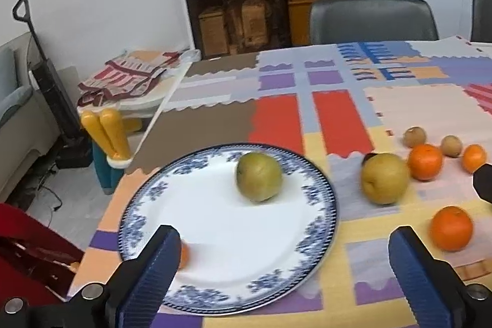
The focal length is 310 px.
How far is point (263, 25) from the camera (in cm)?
133.9
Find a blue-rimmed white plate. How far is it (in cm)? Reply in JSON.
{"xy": [253, 253], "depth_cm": 25.2}
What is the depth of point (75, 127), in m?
1.601
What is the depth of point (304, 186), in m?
0.308
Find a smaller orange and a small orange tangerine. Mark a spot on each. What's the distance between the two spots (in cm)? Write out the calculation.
Smaller orange: at (426, 158), depth ≈ 29.3 cm
Small orange tangerine: at (473, 158), depth ≈ 29.5 cm
Offset across the image ≈ 6.3 cm
Depth offset = 29.5 - 29.3 = 0.2 cm
Total distance = √(offset across the image² + depth offset²) = √(6.3² + 0.2²) = 6.3 cm
